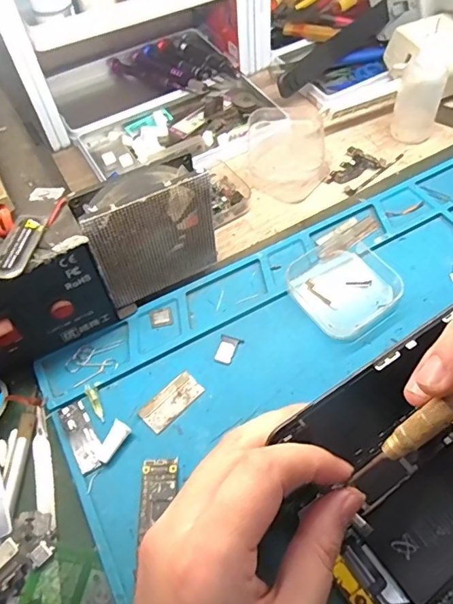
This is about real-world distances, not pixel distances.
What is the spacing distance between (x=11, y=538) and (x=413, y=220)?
0.325m

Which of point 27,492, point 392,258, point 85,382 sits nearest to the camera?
point 27,492

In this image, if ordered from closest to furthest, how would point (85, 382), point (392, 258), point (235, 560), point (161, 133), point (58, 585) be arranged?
point (235, 560) < point (58, 585) < point (85, 382) < point (392, 258) < point (161, 133)

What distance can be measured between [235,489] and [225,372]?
0.123m

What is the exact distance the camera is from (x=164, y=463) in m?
0.261

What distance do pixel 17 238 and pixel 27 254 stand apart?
0.013 metres

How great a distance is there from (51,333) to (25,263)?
6.2cm

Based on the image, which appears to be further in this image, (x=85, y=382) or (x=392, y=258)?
(x=392, y=258)

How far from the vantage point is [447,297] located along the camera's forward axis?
12.26 inches

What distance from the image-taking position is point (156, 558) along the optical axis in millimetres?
170

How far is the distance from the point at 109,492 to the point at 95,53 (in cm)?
43.4

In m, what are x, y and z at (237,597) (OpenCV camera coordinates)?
(0.004, 0.100, 0.158)

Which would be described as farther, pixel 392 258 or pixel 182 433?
pixel 392 258

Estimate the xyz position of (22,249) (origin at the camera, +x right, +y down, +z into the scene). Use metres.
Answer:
(-0.106, -0.027, 0.242)

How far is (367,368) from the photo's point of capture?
0.678ft

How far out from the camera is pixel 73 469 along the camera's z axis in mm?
262

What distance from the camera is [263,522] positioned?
167mm

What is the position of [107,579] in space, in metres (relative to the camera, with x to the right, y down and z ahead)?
(-0.058, 0.137, 0.231)

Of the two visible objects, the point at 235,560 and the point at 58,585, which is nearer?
the point at 235,560

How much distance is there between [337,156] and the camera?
404 millimetres

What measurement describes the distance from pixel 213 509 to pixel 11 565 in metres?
0.133

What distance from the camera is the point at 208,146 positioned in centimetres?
41.5

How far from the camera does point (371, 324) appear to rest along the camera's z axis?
0.998ft
